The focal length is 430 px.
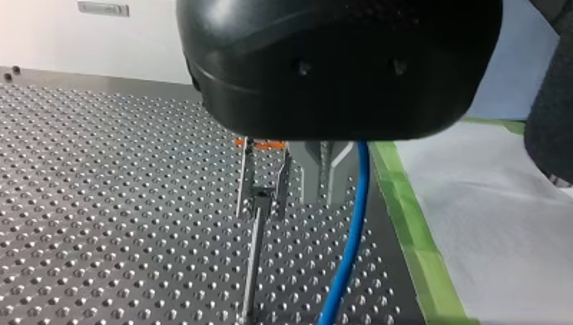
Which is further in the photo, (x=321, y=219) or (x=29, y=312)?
(x=321, y=219)

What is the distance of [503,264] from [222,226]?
29.7 centimetres

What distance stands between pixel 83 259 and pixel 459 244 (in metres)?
0.38

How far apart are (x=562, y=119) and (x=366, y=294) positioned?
48.3 centimetres

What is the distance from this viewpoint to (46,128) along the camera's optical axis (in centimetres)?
55.0

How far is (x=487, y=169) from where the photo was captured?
2.092 feet

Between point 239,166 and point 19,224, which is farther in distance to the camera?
point 239,166

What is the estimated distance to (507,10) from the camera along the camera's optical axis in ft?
3.40

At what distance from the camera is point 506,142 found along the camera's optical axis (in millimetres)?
727

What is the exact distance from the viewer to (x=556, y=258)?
0.48 meters

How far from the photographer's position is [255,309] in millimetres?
354

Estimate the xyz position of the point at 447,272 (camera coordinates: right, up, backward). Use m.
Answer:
(0.159, -0.109, -0.426)

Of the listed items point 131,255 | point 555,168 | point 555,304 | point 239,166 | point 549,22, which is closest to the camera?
point 131,255

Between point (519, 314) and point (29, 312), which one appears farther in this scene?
point (519, 314)

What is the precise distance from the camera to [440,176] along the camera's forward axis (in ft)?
1.94

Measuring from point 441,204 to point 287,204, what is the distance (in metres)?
0.20

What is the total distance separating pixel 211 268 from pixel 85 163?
21.3cm

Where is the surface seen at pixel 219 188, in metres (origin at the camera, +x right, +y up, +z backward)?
(-0.076, -0.029, -0.493)

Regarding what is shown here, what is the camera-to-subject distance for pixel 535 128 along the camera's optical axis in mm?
709

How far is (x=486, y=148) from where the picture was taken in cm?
69.5

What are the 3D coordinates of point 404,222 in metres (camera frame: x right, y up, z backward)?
(0.133, -0.068, -0.486)

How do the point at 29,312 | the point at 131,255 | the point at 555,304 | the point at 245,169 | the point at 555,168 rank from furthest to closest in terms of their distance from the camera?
the point at 555,168 > the point at 555,304 > the point at 131,255 > the point at 29,312 > the point at 245,169

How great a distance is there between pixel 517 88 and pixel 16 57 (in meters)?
1.17
